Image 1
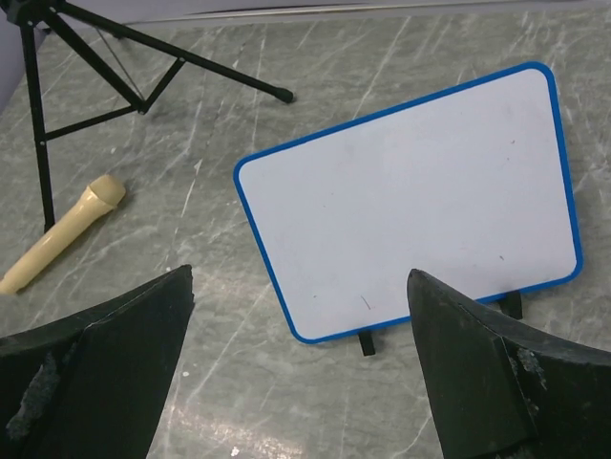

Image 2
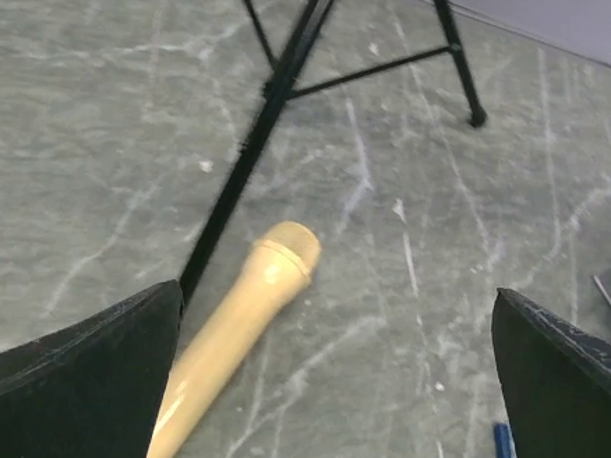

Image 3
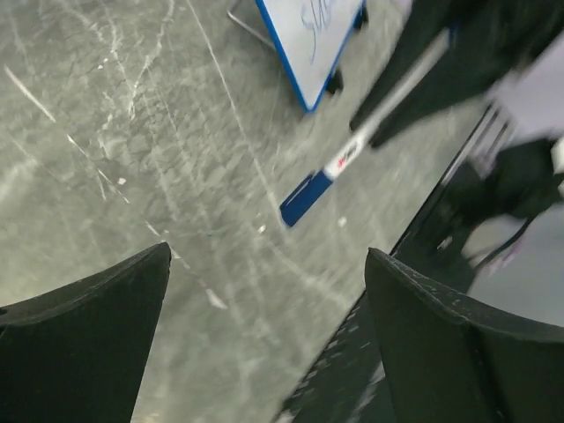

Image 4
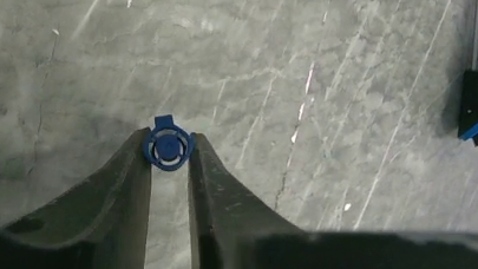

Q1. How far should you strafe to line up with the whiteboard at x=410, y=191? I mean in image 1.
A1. It's 9.7 centimetres to the right.

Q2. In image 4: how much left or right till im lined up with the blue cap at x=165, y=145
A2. Roughly 0.1 centimetres to the left.

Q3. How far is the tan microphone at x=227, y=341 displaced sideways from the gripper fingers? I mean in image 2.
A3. Maybe 7.8 centimetres to the left.

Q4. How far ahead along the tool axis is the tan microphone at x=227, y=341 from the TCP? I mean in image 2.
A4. Around 8.6 centimetres to go.

